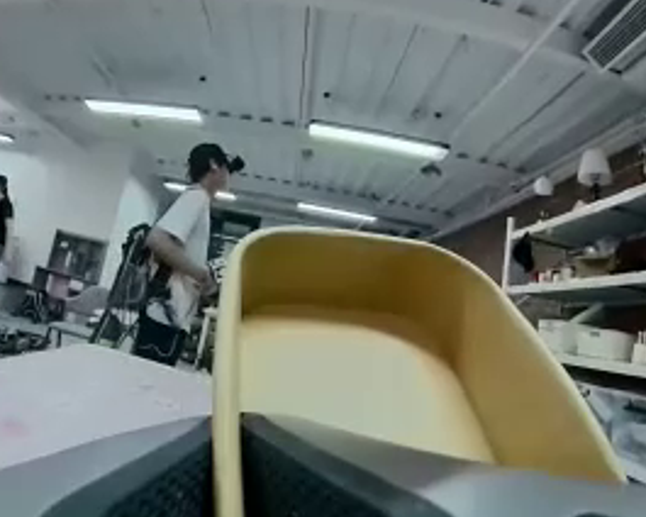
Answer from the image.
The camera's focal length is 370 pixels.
what depth is the point at (171, 101) at
Approximately 12.5 ft.
how much deeper in the frame is the point at (561, 198) than the point at (481, 23)
The point at (561, 198) is farther by 5.4 ft.
How far back from the lens is the point at (213, 79)?
It's about 10.9 ft away.
Which is the more faraway one, the point at (13, 167) or the point at (54, 64)?
the point at (13, 167)
Tell me the distance between the camera and the point at (542, 140).
Its depth is about 11.7 ft.
How far do you reckon the point at (481, 23) is from the point at (213, 79)?
Roughly 8.2 ft in a straight line.
